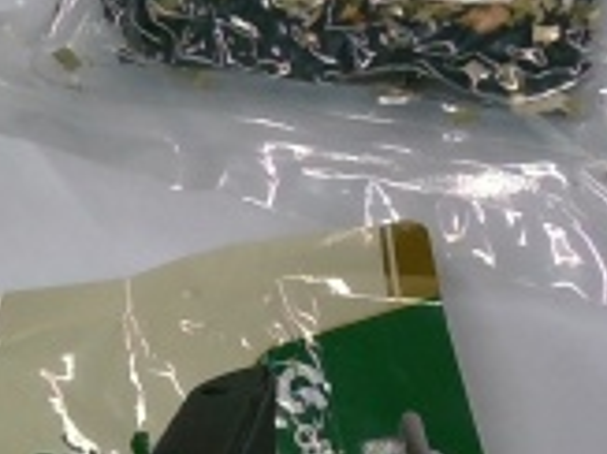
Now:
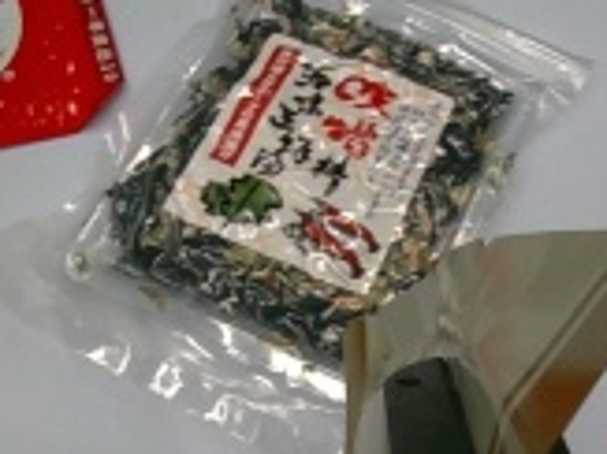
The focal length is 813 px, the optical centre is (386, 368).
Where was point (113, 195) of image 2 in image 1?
out of view
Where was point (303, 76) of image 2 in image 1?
out of view
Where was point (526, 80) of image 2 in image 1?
out of view
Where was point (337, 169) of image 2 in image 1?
out of view
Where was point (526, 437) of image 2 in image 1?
on the gripper
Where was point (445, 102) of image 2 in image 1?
out of view
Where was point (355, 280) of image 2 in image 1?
out of view
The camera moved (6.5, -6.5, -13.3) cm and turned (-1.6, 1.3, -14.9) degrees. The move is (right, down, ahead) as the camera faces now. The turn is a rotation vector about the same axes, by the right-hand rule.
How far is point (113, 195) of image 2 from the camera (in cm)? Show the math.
Match in image 1: out of view, so can't triangulate
Depth by eye ~ 36.0 cm
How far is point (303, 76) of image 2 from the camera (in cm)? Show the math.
Match in image 1: out of view, so can't triangulate
Depth by eye ~ 39.7 cm
